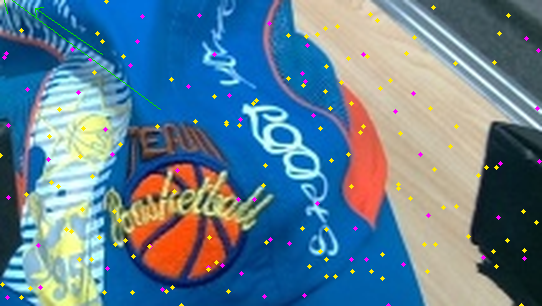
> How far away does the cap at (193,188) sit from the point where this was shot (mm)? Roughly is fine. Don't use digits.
One hundred forty millimetres.
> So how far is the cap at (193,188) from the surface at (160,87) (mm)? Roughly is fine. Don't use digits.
Thirty millimetres.
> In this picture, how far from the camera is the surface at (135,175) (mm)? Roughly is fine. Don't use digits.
One hundred thirty-eight millimetres.
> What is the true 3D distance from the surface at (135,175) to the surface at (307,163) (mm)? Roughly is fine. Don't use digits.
Fifty-three millimetres.
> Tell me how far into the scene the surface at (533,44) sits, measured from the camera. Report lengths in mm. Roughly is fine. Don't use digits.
One thousand three hundred sixty-five millimetres.
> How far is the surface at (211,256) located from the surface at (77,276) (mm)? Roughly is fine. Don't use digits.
Forty millimetres.
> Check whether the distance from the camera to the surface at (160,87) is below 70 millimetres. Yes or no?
No.
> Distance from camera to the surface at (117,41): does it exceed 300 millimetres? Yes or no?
No.
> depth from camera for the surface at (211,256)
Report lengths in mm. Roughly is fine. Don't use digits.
One hundred forty-four millimetres.
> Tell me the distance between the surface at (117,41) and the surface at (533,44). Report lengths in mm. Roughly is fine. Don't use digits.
One thousand three hundred ninety-nine millimetres.
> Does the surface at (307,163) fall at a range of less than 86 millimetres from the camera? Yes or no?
No.
